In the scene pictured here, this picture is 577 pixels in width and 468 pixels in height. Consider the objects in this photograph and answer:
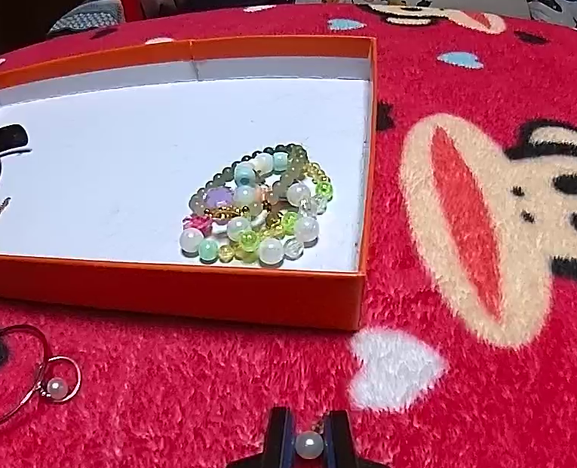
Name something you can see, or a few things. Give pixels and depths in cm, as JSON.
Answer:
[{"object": "red blanket", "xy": [529, 419], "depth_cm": 12.0}]

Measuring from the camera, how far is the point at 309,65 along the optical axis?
0.924 feet

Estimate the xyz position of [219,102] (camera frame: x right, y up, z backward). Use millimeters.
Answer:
(-42, 81, -273)

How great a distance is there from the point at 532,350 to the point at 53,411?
169mm

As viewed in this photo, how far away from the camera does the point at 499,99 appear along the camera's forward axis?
256 millimetres

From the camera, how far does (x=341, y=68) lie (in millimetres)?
279

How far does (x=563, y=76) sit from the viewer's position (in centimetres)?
28.5

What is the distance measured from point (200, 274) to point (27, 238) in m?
0.119

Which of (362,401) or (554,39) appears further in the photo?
(554,39)

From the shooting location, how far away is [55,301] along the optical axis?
0.555 feet

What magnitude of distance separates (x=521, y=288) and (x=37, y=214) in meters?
0.227

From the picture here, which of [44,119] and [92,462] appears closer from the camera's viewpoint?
[92,462]

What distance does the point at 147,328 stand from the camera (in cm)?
16.2

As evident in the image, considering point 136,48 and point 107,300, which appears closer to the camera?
point 107,300

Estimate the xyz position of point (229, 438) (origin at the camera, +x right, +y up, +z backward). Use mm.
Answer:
(-18, -61, -129)

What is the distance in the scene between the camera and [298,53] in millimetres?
278

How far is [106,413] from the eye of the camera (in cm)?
13.8

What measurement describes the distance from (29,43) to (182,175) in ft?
8.351
